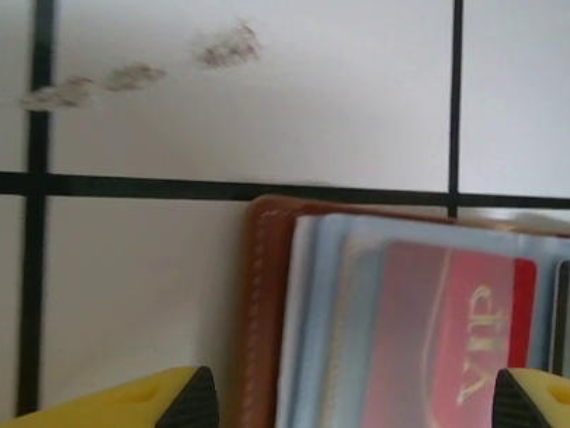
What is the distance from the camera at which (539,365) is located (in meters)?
0.151

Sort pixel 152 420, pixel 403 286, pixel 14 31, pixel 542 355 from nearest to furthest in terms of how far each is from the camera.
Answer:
pixel 152 420 → pixel 14 31 → pixel 403 286 → pixel 542 355

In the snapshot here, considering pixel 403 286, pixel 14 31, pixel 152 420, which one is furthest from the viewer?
pixel 403 286

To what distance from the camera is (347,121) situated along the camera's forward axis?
0.430 ft

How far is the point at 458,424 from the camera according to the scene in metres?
0.136

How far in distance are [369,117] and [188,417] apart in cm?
8.1

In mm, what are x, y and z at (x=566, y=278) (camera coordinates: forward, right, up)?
(155, 82, -19)

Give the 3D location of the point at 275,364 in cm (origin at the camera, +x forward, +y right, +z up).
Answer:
(11.8, -0.2, -3.1)

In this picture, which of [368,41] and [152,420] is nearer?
[152,420]

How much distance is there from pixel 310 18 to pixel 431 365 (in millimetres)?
86

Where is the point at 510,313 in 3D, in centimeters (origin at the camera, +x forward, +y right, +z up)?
(14.4, 6.0, -2.7)

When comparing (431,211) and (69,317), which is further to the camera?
(431,211)

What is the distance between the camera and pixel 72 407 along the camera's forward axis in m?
0.080

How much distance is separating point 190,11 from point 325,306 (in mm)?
67

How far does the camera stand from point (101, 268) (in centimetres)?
10.8

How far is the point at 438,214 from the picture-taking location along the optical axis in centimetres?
14.5

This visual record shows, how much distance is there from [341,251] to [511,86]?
80 mm

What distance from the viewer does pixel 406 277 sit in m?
0.126

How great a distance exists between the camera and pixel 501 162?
0.511 ft

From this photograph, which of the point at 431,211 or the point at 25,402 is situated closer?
the point at 25,402

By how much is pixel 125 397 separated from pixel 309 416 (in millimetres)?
46

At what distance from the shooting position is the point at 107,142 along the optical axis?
107mm

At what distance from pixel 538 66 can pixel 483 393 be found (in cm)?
9.8
